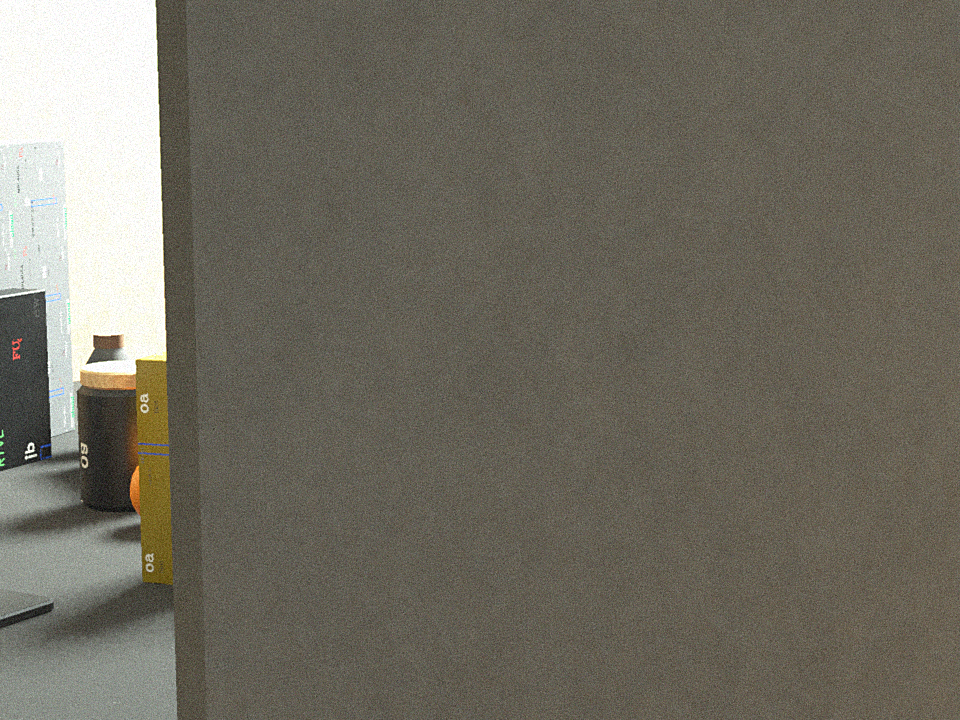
Find the distance between the surface at [158, 522] and the surface at [22, 203]. [m] Reply in plain English.
The estimated distance from the surface at [22, 203] to the surface at [158, 522] is 0.65 meters.
Under 3.5 meters from the camera, the surface at [22, 203]?
Yes
Estimate depth: the surface at [145, 459]. [m] Reply in plain English.
From the lens, the surface at [145, 459] is about 1.52 meters away.
